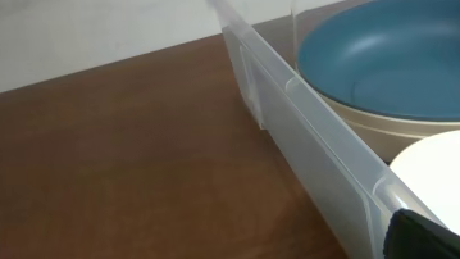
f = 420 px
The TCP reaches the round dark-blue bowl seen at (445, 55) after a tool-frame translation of 23.5 cm right, 7.0 cm down and 28.8 cm forward.
